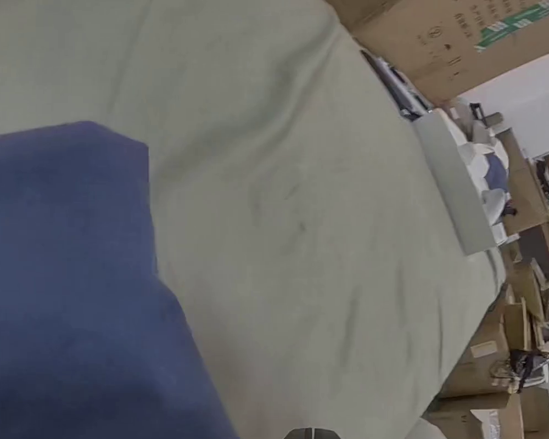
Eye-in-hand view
The spot at pixel (342, 205) to the spot at pixel (477, 129), how far, in centimetres?
90.1

The spot at pixel (475, 386) closer than the spot at pixel (345, 304)?
no

Give the range difference of the spot at pixel (342, 205) relative to the spot at pixel (281, 178). (Unit: centimetres)
3.9

Which sits closer to the camera, the spot at pixel (401, 369) or the spot at pixel (150, 126), in this frame?
spot at pixel (150, 126)

The spot at pixel (477, 129) — depth, in centimetres?
86.8

